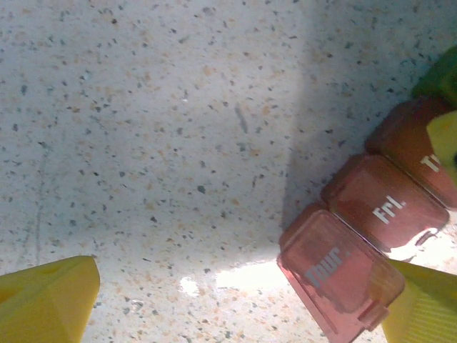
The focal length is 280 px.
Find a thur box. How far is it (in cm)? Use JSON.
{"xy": [335, 274], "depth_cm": 10.5}
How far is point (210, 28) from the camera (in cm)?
12.2
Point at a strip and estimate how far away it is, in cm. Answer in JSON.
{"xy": [371, 229], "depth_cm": 10.5}
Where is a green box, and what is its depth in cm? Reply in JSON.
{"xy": [443, 75], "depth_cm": 9.8}
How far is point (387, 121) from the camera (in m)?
0.116
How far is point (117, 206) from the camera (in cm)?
13.4
